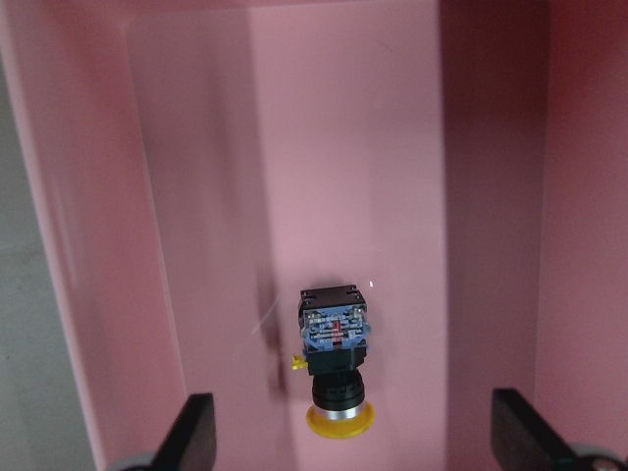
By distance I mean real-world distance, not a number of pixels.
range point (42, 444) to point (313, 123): 243 millimeters
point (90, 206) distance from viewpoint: 169 millimeters
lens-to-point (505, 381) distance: 287 millimeters
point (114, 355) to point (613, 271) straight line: 229 millimeters
